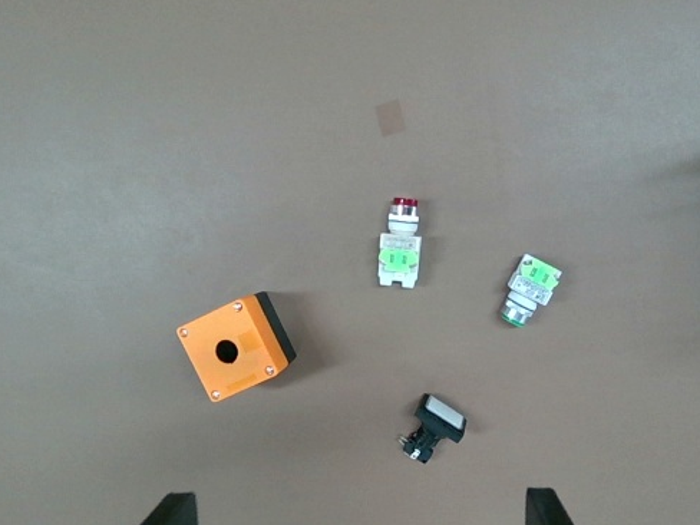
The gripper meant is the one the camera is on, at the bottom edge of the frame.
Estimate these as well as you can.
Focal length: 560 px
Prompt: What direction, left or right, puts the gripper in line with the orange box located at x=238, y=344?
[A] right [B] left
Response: [B] left

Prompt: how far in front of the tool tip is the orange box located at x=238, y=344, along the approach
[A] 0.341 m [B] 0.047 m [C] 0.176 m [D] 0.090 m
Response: [A] 0.341 m

